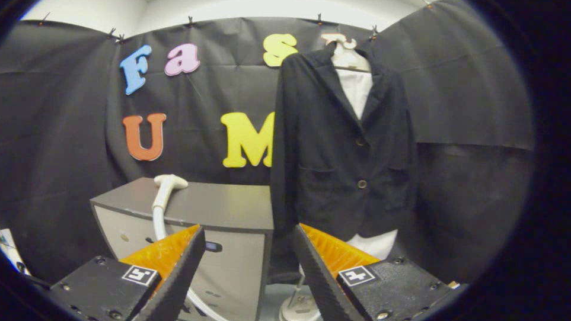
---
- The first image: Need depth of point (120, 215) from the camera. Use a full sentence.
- Point (120, 215) appears at a camera distance of 13.4 inches.
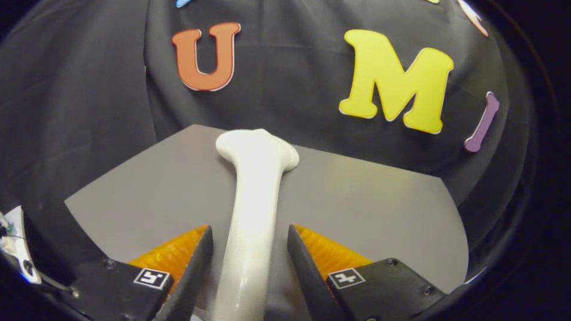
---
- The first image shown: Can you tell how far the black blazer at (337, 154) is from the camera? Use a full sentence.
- The camera depth at the black blazer at (337, 154) is 17.9 inches.
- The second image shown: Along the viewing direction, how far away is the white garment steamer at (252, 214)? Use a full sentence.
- Along the camera's viewing axis, the white garment steamer at (252, 214) is 5.9 inches out.
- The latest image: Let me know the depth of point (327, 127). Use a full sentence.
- The camera sees point (327, 127) at a depth of 22.7 inches.
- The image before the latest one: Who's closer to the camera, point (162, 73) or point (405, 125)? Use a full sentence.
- Checking point (162, 73) against point (405, 125), the one with less depth is point (405, 125).
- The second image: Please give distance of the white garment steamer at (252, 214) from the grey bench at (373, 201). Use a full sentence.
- The straight-line distance between the white garment steamer at (252, 214) and the grey bench at (373, 201) is 6.2 inches.
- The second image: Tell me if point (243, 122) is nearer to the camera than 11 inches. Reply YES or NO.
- NO.
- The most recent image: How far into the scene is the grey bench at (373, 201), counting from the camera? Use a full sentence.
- From the lens, the grey bench at (373, 201) is about 8.7 inches away.
